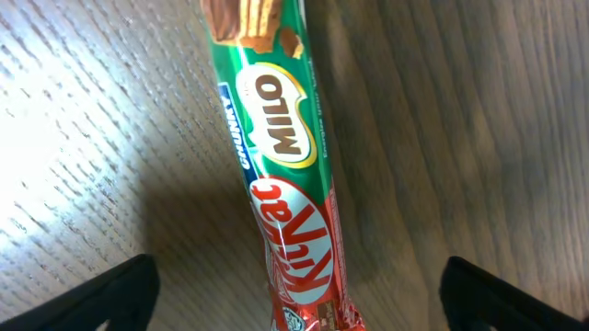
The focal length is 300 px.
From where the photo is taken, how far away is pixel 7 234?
0.09 m

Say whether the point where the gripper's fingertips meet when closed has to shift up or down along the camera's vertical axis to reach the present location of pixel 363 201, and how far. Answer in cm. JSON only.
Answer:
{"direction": "up", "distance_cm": 2.0}

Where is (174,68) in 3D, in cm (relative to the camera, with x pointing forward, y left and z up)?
(8.6, 3.5, 2.8)

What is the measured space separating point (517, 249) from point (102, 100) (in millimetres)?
184

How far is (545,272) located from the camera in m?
0.16

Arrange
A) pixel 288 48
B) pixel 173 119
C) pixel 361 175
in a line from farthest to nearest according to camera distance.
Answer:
pixel 361 175
pixel 173 119
pixel 288 48

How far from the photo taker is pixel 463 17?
0.10 meters

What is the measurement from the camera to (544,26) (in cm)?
11.3

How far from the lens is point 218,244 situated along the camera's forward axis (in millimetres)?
104

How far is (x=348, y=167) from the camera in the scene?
4.28 inches

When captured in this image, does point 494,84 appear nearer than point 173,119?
No

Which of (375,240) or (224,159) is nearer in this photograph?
(224,159)

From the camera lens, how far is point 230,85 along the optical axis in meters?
0.07

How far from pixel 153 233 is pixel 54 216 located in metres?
0.03

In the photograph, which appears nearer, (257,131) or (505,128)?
(257,131)

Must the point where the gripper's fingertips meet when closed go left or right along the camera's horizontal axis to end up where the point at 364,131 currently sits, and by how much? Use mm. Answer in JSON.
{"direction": "right", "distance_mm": 25}

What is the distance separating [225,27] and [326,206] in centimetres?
5.1

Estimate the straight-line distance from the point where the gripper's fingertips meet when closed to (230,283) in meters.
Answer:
0.03

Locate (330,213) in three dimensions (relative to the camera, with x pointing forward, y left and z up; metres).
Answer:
(0.084, -0.009, -0.013)

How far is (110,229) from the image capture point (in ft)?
0.31

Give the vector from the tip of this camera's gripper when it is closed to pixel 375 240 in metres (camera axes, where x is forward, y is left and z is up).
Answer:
(0.026, -0.033, 0.003)

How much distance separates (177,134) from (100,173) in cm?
2.5

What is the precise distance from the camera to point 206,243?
0.338 feet

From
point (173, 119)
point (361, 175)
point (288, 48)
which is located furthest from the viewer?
point (361, 175)

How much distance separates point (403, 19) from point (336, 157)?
51 mm

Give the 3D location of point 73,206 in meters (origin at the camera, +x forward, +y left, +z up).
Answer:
(0.089, 0.067, -0.012)

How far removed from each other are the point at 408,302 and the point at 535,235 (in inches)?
2.87
